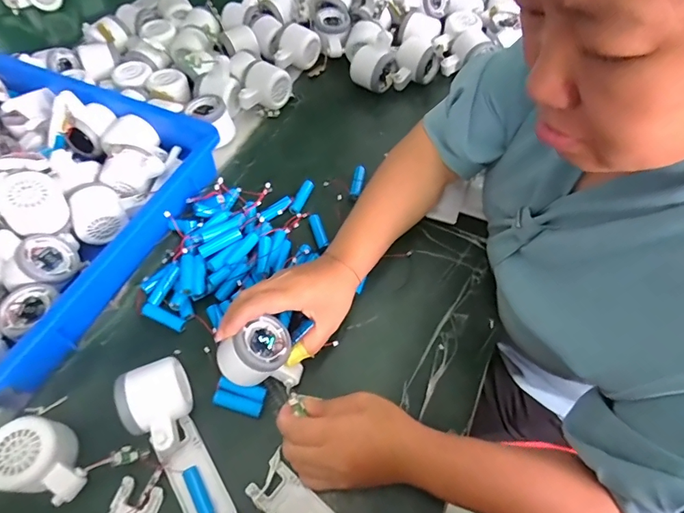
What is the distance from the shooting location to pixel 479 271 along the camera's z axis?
1.684ft

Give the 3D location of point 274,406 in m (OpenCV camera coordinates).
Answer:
(-0.068, 0.151, 0.435)

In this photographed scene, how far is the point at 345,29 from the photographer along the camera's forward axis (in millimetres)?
719

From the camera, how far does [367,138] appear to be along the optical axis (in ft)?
2.106

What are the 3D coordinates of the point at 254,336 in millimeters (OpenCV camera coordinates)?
(-83, 76, 413)

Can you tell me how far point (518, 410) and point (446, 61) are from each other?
546 mm

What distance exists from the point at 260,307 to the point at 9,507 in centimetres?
28.1

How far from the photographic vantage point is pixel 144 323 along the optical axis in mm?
480

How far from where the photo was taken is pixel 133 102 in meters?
0.579

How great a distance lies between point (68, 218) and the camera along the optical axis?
0.502 metres

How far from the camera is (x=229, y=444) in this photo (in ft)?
1.372

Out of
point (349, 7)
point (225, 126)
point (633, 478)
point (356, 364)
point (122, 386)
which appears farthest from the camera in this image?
point (349, 7)

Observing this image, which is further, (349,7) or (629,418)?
(349,7)

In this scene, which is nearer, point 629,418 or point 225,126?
point 629,418

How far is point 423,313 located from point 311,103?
0.392 m

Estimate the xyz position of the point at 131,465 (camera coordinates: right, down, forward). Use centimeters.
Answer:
(-19.3, 19.2, 39.8)

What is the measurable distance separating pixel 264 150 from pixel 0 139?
1.093 feet

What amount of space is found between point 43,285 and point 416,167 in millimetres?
422

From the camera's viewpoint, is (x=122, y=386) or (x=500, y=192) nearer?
(x=122, y=386)

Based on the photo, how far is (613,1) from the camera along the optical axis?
17.7 centimetres

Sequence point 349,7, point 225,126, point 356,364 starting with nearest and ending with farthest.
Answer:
point 356,364
point 225,126
point 349,7

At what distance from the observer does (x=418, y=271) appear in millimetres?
519

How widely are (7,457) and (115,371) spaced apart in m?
0.114
